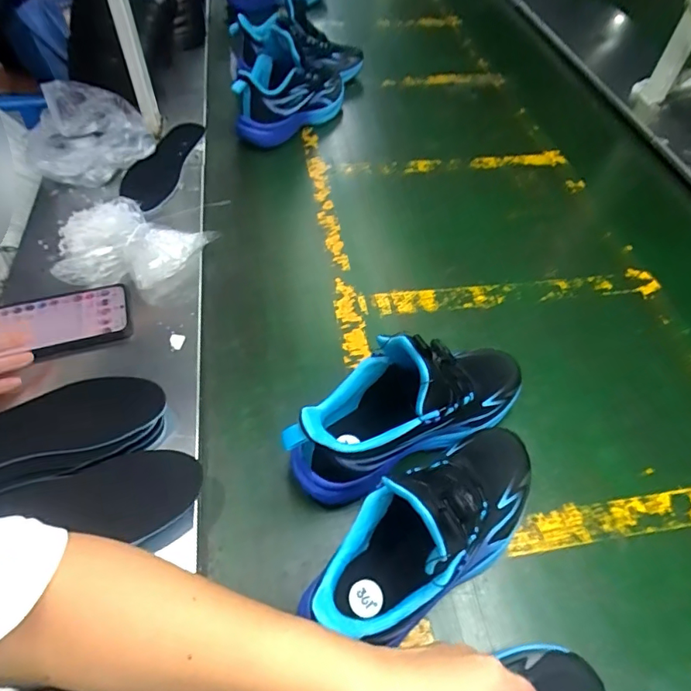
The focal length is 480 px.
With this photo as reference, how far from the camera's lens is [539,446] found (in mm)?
522

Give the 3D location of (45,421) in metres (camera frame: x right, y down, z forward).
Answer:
(-0.293, 0.075, 0.471)

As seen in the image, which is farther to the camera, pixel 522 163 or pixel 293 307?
pixel 522 163

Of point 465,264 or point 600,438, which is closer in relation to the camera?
point 600,438

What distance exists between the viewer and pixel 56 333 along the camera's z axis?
0.55 meters

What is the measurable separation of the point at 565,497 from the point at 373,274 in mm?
361

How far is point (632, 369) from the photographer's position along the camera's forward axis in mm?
604

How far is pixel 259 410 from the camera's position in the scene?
0.53m

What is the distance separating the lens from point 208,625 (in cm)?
24.4

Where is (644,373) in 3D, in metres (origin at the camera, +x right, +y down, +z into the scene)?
(0.372, 0.034, 0.601)

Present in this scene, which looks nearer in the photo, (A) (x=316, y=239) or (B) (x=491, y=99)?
(A) (x=316, y=239)

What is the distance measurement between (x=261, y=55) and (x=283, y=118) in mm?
170

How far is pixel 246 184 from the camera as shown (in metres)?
0.78

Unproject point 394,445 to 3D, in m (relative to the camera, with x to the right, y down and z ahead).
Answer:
(0.043, 0.088, 0.420)

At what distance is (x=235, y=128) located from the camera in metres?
0.83

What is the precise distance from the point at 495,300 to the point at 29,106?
1.21 meters

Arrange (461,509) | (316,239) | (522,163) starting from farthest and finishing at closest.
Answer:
1. (522,163)
2. (316,239)
3. (461,509)

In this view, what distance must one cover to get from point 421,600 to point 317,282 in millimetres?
419

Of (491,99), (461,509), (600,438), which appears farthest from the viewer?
(491,99)

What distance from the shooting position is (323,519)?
46.7 cm

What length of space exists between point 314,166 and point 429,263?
298mm

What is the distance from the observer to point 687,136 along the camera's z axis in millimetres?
901

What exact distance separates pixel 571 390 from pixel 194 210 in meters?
0.56
